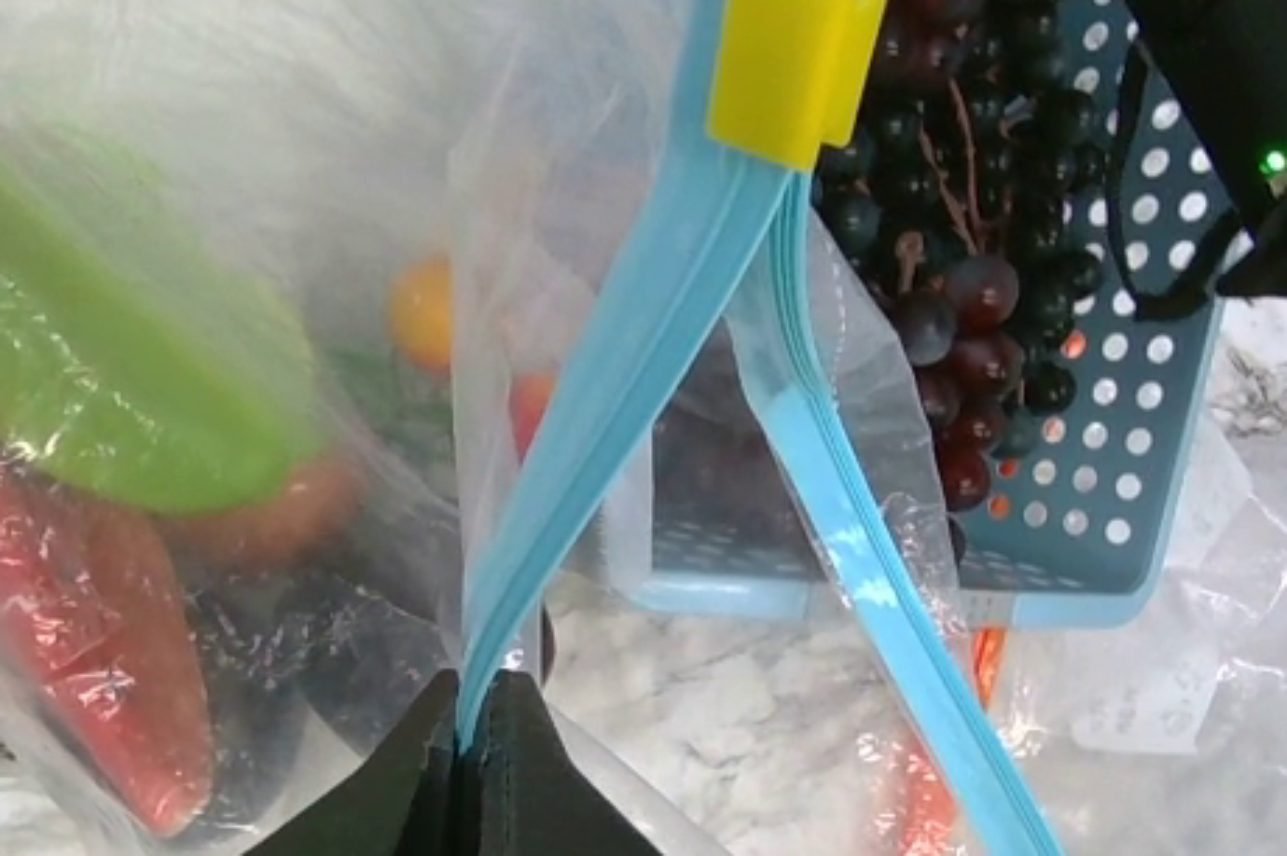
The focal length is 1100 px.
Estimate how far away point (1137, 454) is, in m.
0.348
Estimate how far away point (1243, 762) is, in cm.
54.6
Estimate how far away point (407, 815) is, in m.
0.093
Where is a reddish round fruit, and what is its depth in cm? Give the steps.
Position in the image: (983, 283)
Edge pixels: (968, 259), (999, 322)
Apparent size = √((999 - 968)² + (322 - 259)²) = 70 px
True size ≈ 2.1 cm
Depth = focal length · true size / apparent size = 1100 · 2.1 / 70 = 33.0 cm
